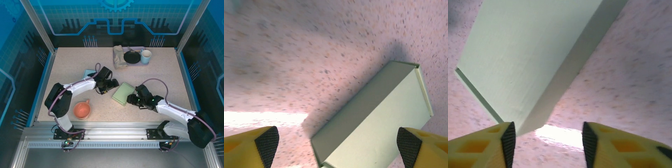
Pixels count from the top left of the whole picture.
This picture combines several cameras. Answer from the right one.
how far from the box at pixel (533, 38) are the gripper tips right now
About 6.7 cm

